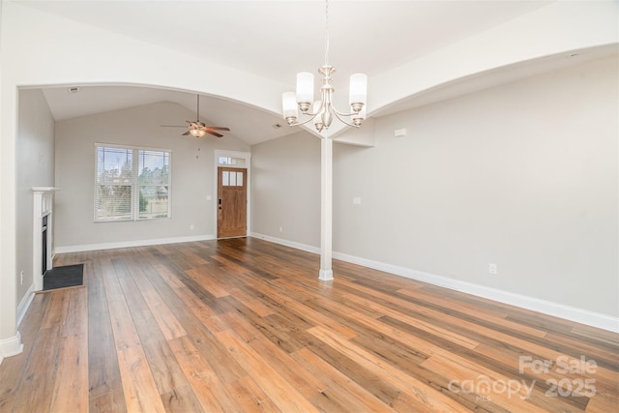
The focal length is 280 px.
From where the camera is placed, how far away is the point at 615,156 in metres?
2.90

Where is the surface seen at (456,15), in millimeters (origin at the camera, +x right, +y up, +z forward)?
(1307, 1688, 2514)

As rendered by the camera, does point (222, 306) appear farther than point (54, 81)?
Yes

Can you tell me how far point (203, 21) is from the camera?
267cm

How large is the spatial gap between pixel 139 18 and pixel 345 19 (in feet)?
6.22

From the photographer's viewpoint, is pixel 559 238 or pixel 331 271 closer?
pixel 559 238

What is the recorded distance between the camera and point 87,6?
7.98ft

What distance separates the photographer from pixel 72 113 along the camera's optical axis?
19.2 ft

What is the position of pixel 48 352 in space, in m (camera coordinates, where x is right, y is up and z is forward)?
(-2.22, -1.25, 2.42)

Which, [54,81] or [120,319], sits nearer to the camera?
[54,81]

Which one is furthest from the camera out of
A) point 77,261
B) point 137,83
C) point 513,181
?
point 77,261

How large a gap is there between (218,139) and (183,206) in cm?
215

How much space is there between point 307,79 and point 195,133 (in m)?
4.35

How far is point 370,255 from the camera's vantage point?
5359 mm

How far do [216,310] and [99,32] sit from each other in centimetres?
310

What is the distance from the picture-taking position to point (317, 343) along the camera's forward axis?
2582 millimetres

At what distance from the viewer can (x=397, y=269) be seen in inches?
193

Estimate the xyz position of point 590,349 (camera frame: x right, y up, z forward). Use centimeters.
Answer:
(254, -129, 257)

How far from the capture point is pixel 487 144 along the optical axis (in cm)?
382

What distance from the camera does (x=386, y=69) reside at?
3543 millimetres

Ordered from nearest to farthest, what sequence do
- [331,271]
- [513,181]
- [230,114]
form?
[513,181], [331,271], [230,114]

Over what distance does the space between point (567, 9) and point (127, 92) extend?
636 centimetres

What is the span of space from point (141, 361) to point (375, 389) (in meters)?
1.85
